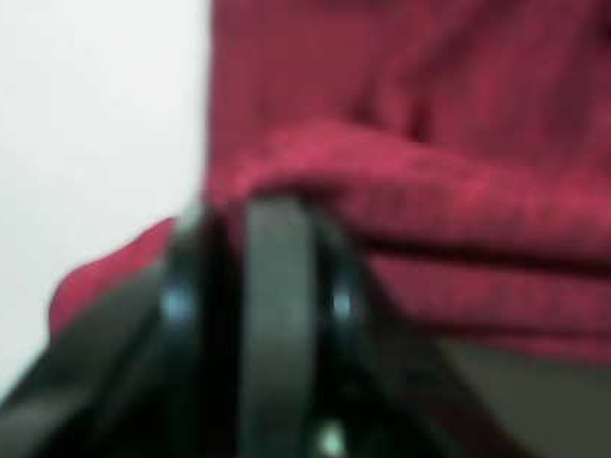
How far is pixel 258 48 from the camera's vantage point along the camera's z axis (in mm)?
184

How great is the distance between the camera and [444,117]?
17.0cm

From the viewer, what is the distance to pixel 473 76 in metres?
0.170

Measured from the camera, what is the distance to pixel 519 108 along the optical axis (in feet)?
0.545

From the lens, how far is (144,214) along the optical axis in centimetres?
22.1

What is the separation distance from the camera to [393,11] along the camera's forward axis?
0.175m

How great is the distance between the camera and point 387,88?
17.4cm

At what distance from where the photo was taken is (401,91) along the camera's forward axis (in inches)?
6.82
